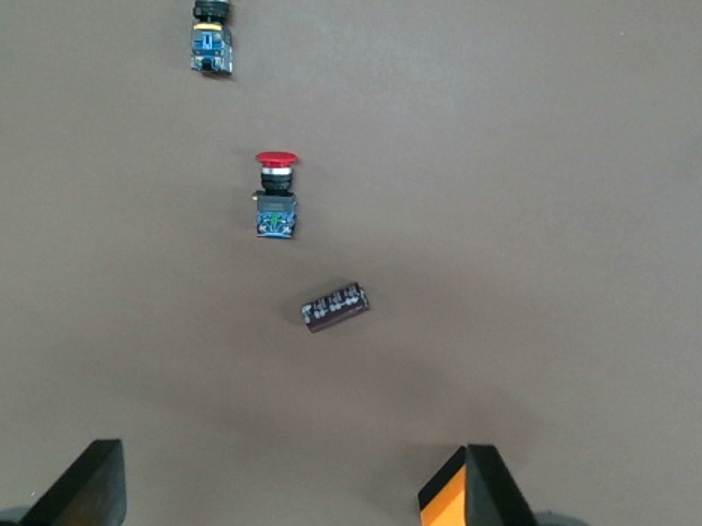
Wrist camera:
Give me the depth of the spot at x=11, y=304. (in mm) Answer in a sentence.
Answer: The distance between the lens and the spot at x=11, y=304 is 590 mm.
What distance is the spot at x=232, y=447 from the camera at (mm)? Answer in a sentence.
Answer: The distance between the lens and the spot at x=232, y=447 is 625 mm.
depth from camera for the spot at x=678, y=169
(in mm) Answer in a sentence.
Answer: The scene depth at the spot at x=678, y=169 is 556 mm.
